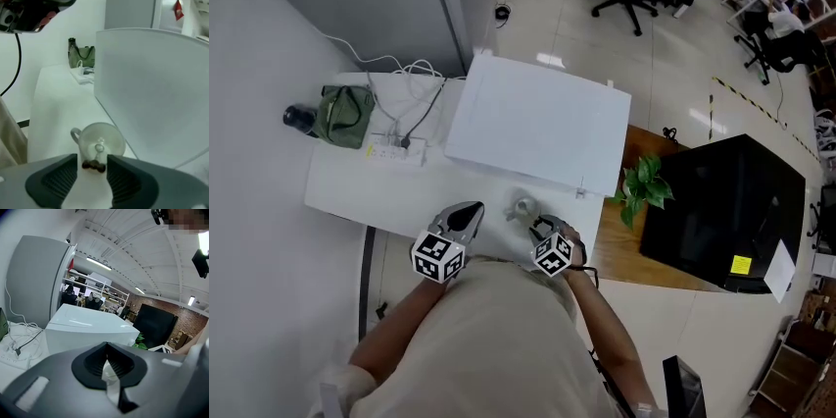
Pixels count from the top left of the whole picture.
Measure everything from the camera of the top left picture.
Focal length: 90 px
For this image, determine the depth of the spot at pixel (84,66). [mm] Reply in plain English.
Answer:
The z-distance from the camera to the spot at pixel (84,66) is 681 mm.
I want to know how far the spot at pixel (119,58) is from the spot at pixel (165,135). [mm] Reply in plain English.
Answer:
Straight-line distance, the spot at pixel (119,58) to the spot at pixel (165,135): 178 mm.
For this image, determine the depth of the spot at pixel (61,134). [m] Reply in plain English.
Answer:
The z-distance from the camera to the spot at pixel (61,134) is 0.225 m.
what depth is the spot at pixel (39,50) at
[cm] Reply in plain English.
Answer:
The depth of the spot at pixel (39,50) is 61.4 cm.
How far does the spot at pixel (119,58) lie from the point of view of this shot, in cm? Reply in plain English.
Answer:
The z-distance from the camera to the spot at pixel (119,58) is 19.1 cm.
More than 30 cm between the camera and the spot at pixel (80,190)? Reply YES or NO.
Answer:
NO
